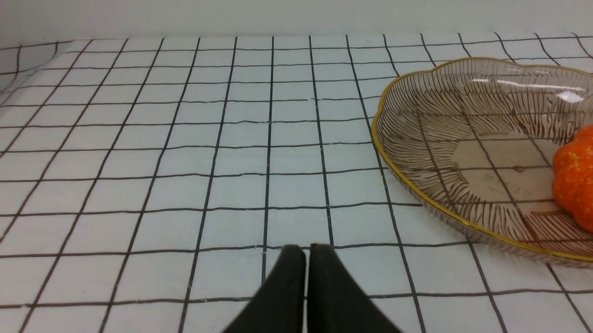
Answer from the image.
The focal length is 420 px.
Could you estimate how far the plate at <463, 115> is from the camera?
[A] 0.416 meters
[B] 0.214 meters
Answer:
A
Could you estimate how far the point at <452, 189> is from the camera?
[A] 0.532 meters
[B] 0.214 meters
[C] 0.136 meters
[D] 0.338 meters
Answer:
D
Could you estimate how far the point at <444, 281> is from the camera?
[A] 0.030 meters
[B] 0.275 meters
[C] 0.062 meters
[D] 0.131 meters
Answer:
B
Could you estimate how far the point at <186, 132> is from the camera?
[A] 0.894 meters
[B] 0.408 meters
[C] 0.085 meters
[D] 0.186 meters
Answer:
B
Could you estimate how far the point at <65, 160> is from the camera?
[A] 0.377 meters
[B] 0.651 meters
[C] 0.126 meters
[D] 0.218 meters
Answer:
A
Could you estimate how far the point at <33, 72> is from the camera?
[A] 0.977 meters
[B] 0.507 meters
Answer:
B
